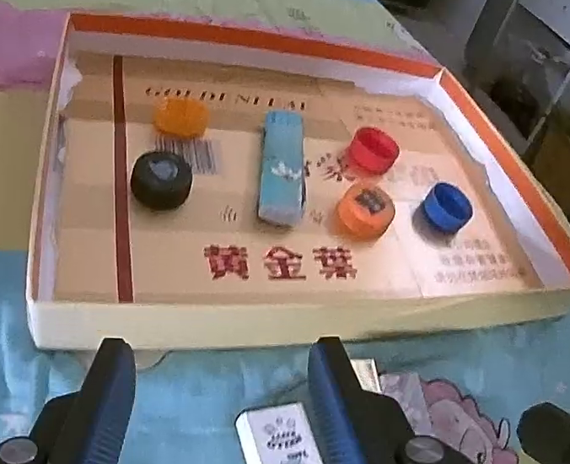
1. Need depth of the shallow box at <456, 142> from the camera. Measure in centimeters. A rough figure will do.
Roughly 38 cm
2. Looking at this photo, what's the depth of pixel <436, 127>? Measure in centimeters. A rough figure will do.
Roughly 39 cm
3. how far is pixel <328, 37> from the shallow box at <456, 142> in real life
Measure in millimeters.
Roughly 163 mm
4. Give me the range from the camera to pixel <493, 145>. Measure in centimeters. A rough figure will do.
Roughly 36 cm
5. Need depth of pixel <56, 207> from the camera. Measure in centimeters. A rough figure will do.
Roughly 22 cm
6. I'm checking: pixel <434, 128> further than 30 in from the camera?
No
